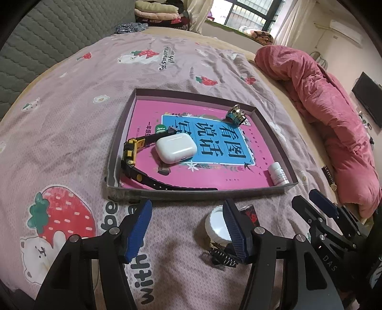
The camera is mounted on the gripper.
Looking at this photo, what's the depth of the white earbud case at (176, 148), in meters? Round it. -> 0.21 meters.
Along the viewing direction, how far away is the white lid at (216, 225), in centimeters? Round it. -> 17 centimeters.
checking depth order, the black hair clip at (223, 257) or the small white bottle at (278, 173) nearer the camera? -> The black hair clip.
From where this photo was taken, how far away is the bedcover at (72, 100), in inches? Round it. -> 9 inches.
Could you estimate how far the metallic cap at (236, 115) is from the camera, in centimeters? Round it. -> 29 centimeters.
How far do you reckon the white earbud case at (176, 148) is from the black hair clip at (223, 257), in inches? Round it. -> 6 inches.
